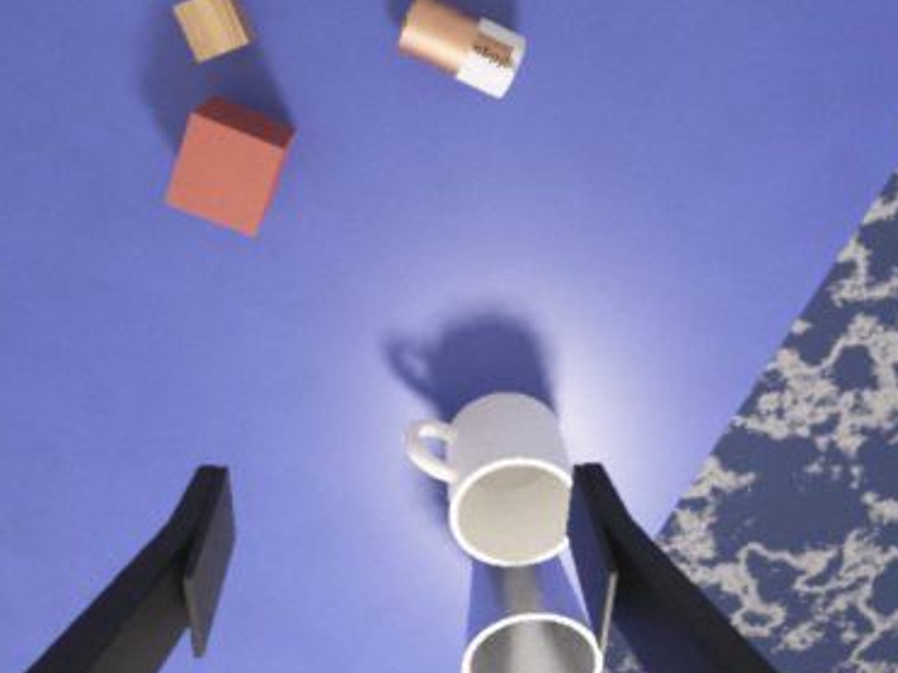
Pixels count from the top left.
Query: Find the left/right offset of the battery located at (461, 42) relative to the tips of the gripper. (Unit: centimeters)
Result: 3.1 cm right
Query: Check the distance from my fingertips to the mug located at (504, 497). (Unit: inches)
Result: approximately 15.3 in
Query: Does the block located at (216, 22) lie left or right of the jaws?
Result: left
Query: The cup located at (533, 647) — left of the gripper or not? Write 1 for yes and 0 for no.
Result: 0
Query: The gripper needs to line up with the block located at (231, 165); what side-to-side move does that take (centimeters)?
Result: 8.8 cm left
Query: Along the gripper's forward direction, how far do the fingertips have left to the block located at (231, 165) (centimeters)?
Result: approximately 26.8 cm
